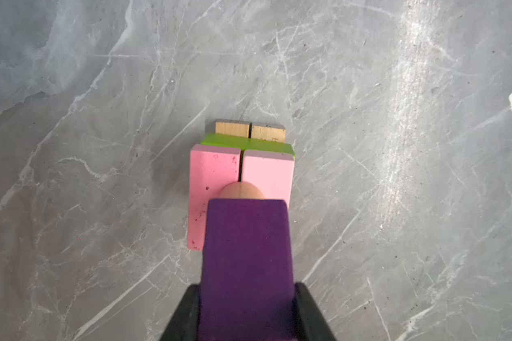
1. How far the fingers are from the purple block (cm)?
Measured at the fingertips, my distance to the purple block is 1.1 cm.
